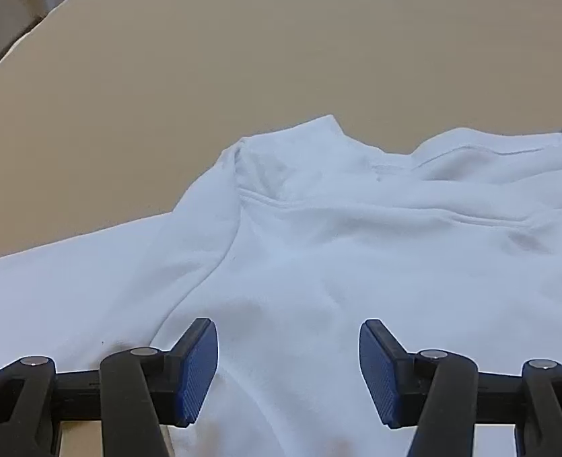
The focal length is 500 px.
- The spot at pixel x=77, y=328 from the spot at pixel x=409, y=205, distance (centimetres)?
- 21.6 centimetres.
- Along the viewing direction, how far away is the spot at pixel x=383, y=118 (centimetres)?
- 42.5 centimetres.
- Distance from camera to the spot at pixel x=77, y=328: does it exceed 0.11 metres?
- Yep.
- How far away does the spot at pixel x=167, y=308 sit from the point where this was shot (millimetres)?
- 269 millimetres.
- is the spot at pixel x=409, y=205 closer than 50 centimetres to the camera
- Yep.
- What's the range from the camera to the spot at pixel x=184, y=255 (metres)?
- 0.297 metres.
